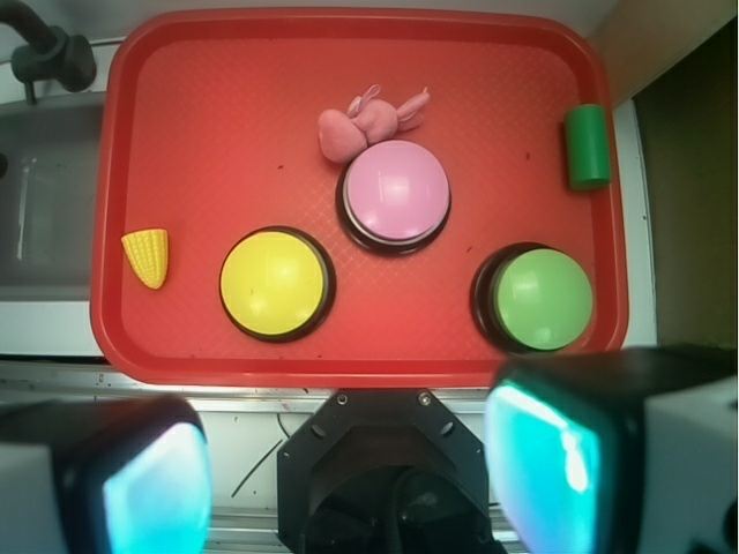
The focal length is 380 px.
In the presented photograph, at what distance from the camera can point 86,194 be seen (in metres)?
0.306

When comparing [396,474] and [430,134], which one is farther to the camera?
[430,134]

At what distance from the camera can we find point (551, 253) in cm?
26.1

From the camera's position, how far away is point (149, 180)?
29.3 centimetres

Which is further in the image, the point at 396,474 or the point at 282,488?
the point at 282,488

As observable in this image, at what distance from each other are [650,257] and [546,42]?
0.202m

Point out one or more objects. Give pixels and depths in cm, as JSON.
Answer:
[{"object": "green cylinder", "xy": [586, 147], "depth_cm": 27.9}, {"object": "yellow button", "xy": [277, 285], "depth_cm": 25.1}, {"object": "yellow corn", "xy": [146, 255], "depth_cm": 26.5}, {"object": "pink button", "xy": [396, 193], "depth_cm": 26.0}, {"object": "green button", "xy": [540, 296], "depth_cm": 25.6}, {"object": "red tray", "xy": [208, 92], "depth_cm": 29.9}]

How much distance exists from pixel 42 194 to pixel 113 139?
90mm

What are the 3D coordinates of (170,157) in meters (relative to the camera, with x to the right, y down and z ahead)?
(-0.143, -0.099, 0.294)

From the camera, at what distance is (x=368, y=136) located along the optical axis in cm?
26.8

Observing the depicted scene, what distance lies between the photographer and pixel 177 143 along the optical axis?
0.295 meters

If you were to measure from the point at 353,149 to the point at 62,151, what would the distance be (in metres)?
0.252

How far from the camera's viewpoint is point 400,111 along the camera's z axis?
270 millimetres

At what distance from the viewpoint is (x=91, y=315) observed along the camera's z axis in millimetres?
273

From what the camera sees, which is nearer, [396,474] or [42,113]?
[396,474]

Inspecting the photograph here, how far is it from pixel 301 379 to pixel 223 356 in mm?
63

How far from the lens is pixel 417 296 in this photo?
29.0cm

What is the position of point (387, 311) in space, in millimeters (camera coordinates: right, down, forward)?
(27, 22, 288)
